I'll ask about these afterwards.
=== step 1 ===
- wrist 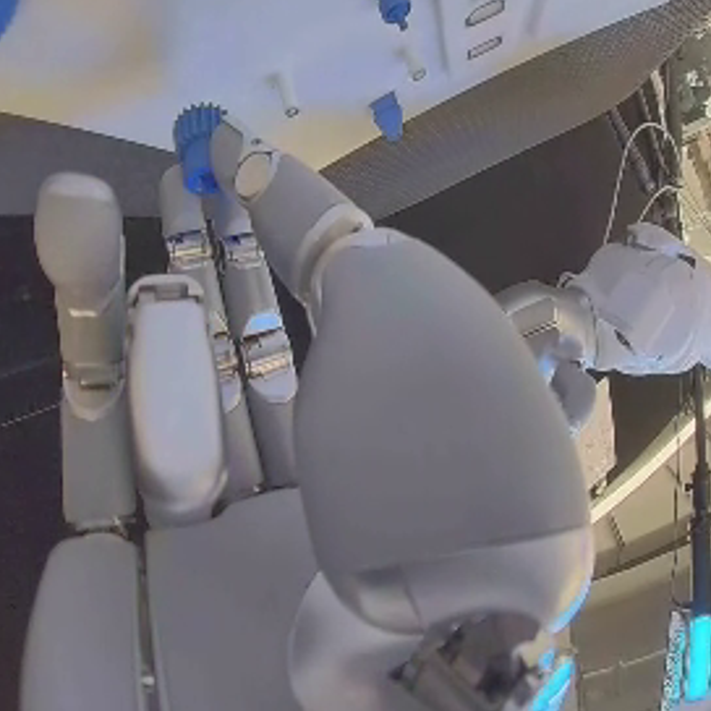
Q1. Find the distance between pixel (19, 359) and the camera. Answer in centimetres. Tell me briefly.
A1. 46.2 cm or so.

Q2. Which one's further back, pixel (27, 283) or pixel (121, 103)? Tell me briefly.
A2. Pixel (27, 283) is more distant.

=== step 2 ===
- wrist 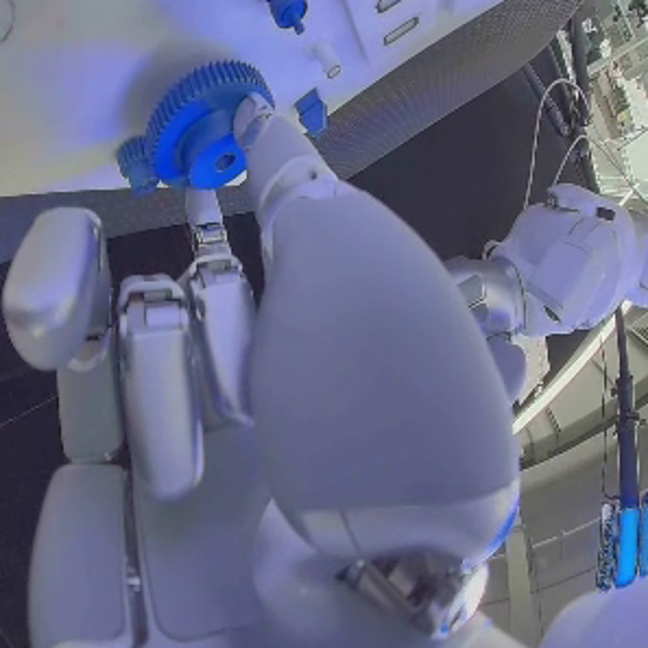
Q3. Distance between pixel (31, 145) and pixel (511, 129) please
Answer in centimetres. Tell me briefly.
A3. Around 80.9 cm, point to point.

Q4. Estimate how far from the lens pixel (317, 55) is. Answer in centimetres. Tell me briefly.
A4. Around 13.4 cm.

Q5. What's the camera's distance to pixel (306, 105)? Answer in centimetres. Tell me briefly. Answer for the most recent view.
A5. That's 18.0 cm.

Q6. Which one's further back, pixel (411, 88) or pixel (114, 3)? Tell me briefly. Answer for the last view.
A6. Pixel (411, 88) lies farther out.

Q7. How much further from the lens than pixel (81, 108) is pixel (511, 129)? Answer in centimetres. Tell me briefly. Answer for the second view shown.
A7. Pixel (511, 129) is farther by 48.0 cm.

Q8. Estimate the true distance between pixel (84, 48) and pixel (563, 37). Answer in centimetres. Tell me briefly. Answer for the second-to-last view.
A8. ~31.5 cm

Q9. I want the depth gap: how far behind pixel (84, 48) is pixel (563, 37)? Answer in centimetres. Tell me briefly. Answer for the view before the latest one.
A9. Close to 12.1 cm.

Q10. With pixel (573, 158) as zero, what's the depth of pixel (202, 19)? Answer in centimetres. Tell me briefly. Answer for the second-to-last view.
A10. Approximately -50.6 cm.

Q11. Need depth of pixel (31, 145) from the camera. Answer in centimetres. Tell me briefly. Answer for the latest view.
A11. It's 7.2 cm away.

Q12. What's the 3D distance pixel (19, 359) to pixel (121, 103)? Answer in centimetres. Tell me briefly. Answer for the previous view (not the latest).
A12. About 61.8 cm apart.

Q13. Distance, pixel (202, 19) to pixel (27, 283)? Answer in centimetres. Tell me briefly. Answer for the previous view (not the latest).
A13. That's roughly 66.9 cm.

